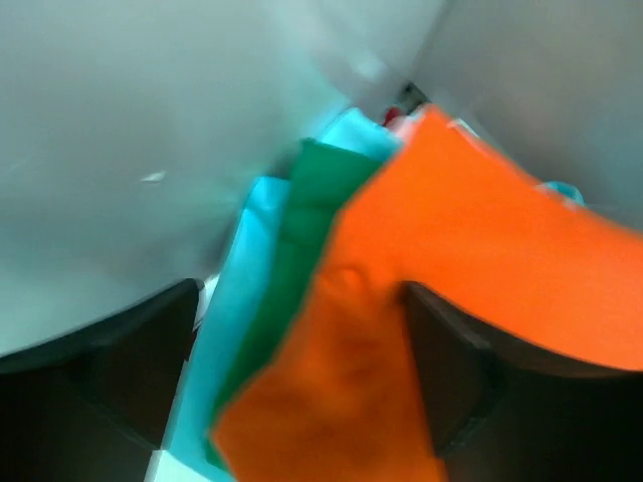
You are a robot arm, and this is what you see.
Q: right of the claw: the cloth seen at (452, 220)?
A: Yes.
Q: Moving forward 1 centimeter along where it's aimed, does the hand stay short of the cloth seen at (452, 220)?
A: Yes.
